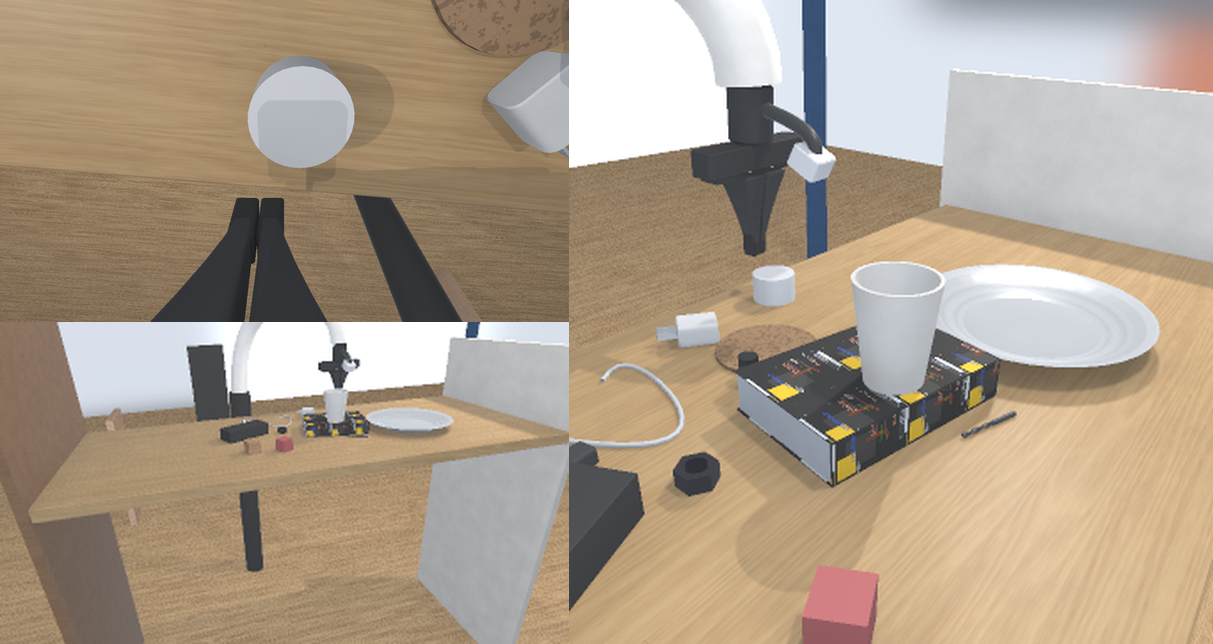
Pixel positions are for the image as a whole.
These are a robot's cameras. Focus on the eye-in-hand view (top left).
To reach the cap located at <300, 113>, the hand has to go right.
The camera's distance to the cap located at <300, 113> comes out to 11.6 centimetres.
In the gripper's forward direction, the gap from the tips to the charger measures 1.5 centimetres.
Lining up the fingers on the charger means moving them 12.0 centimetres to the right and 4.7 centimetres up.
